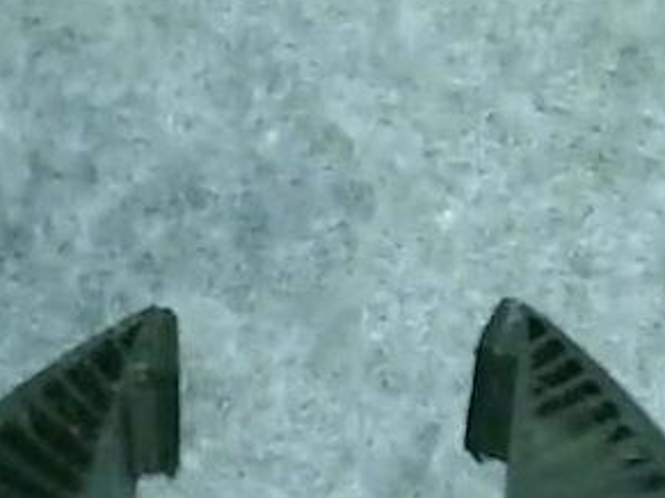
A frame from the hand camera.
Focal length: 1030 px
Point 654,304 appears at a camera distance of 0.169 m.
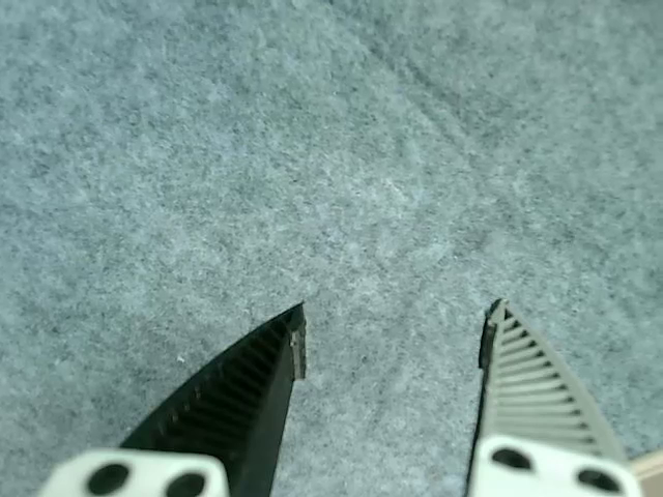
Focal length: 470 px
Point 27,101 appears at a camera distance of 0.137 m.
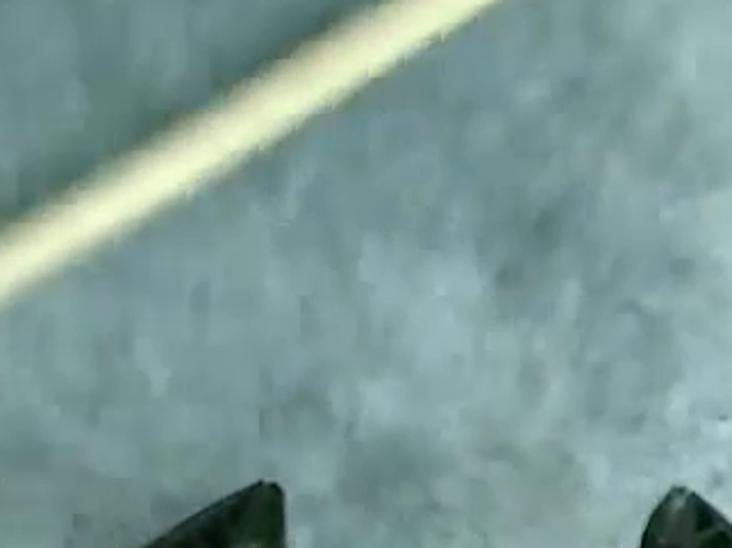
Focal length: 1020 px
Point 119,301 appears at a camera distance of 0.126 m.
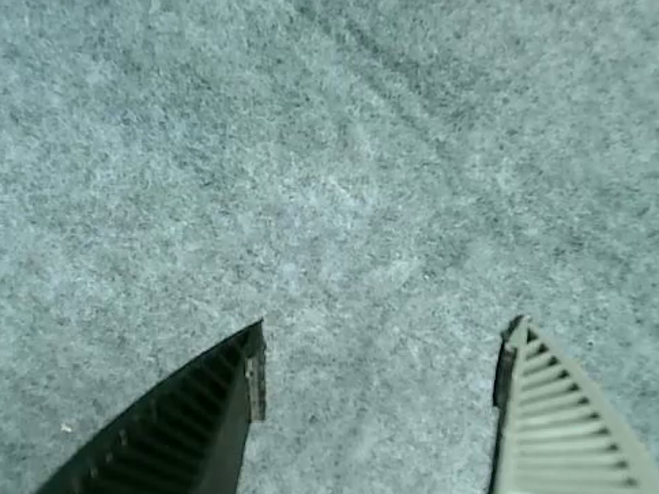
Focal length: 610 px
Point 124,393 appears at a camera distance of 0.152 m.
